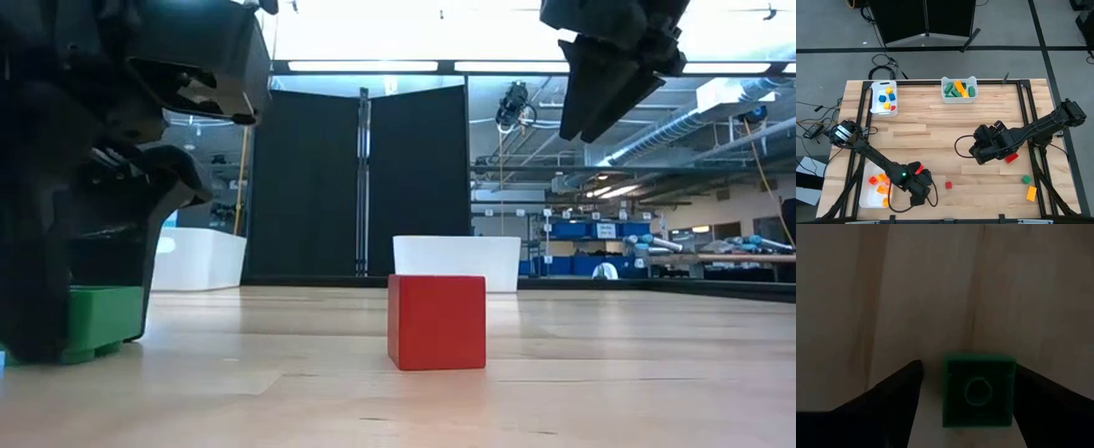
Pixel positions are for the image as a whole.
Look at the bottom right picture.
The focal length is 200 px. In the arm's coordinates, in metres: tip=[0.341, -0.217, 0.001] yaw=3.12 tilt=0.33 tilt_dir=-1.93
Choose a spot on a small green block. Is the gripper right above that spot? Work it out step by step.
Small green block: at (979, 390)
Where the gripper would land: (964, 373)
Offset right in the image ≈ 0.001 m
Offset up in the image ≈ -0.003 m
Image right, in the arm's axes = (cos(yaw), sin(yaw)) = (cos(3.12), sin(3.12)) = (-1.000, 0.022)
Image up, in the arm's axes = (-sin(yaw), cos(yaw)) = (-0.022, -1.000)
Move = offset right × image right + offset up × image up = 0.001 × (-1.000, 0.022) + (-0.003) × (-0.022, -1.000) = (-0.001, 0.003) m
New position = tip + move = (0.341, -0.217) + (-0.001, 0.003) = (0.340, -0.214) m
Length of the move = √((-0.001)² + 0.003²) = 0.003 m
Lined up (within 0.02 m)? 0.003 < 0.02, so yes
